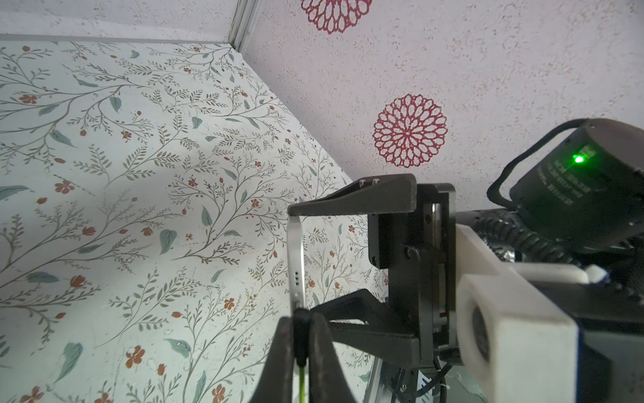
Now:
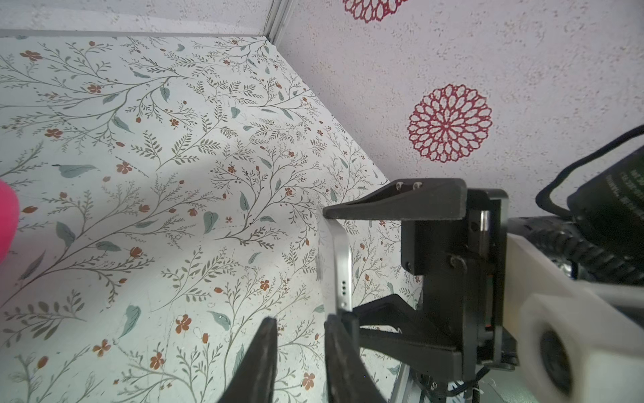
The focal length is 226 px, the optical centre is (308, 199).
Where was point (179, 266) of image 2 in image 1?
[131, 292]
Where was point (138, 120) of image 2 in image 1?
[82, 133]
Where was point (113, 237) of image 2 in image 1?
[49, 266]
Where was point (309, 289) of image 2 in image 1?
[278, 303]
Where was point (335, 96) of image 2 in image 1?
[303, 104]
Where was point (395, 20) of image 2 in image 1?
[356, 32]
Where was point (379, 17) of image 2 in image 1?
[341, 29]
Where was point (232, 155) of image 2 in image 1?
[193, 168]
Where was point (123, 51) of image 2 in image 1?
[66, 57]
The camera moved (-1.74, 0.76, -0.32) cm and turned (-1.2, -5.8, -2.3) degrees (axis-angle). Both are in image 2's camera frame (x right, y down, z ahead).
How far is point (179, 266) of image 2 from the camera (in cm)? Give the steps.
Match in image 1: (131, 292)
Lens distortion: small
Corrected for the turn = (131, 292) rotated by (1.2, 5.8, 2.3) degrees = (163, 274)
Parallax in x = 163 − 179 = -16 px
Pixels from centre = 163 − 308 = -145 px
Depth = (focal length × move right − pixels from centre × move ahead) ÷ parallax = (226 × (-1.74) − (-145) × (-0.32)) ÷ (-16) = (-393.24 − 46.4) ÷ (-16) = -439.64 ÷ (-16) = 27.5 cm
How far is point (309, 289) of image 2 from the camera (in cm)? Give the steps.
Match in image 1: (278, 303)
Lens distortion: small
Corrected for the turn = (278, 303) rotated by (1.2, 5.8, 2.3) degrees = (297, 296)
Parallax in x = 297 − 309 = -12 px
Pixels from centre = 297 − 308 = -11 px
Depth = (focal length × move right − pixels from centre × move ahead) ÷ parallax = (226 × (-1.74) − (-11) × (-0.32)) ÷ (-12) = (-393.24 − 3.52) ÷ (-12) = -396.76 ÷ (-12) = 33.1 cm
